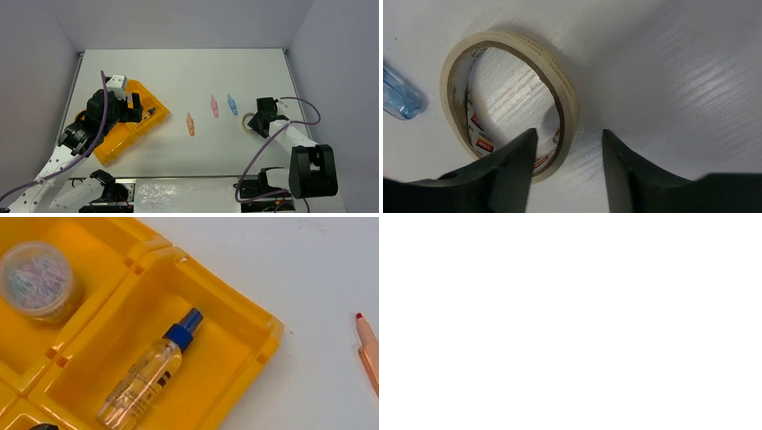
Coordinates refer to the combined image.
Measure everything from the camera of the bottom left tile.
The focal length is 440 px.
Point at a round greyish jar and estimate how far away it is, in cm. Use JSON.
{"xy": [37, 281], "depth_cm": 35.0}
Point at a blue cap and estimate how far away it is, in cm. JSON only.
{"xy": [179, 335], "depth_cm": 37.3}
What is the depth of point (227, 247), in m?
0.419
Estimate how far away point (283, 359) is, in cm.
40.2
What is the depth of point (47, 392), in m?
0.300
